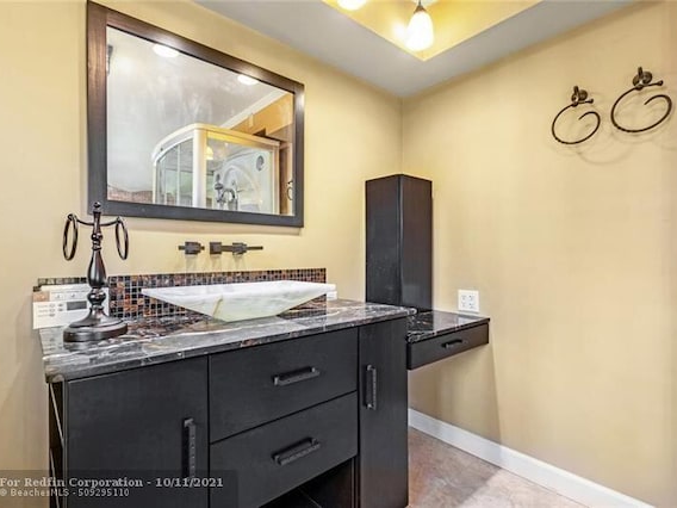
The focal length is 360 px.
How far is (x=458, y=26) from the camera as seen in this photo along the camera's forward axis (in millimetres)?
1866

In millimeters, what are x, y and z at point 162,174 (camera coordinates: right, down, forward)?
(-713, -320, 1440)

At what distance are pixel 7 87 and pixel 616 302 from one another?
97.7 inches

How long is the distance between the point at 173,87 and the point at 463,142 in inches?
63.3

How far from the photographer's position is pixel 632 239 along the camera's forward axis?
5.23 ft

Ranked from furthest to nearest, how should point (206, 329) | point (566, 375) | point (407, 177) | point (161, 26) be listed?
point (407, 177) > point (566, 375) > point (161, 26) > point (206, 329)

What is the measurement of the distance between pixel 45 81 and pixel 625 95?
229cm

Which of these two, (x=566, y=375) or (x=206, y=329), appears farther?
(x=566, y=375)

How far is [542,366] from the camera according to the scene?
1874mm

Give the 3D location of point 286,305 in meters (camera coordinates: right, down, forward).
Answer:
(-0.19, 0.19, 1.32)

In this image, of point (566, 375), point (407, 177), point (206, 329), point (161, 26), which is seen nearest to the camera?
point (206, 329)

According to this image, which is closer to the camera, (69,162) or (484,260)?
(69,162)

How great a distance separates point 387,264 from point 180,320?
4.08ft

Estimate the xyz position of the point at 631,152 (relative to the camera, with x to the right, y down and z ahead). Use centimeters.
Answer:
(126, -44, 160)

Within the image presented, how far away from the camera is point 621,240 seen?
5.31 ft

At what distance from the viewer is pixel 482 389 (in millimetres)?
2106

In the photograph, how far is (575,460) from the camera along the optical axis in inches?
68.9

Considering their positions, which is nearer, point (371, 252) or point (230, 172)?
point (230, 172)

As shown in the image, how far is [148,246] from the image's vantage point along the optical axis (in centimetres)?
142

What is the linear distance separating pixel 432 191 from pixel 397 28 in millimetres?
946

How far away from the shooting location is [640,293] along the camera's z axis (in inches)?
62.2

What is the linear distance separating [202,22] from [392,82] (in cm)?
118

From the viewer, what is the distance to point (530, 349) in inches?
75.5
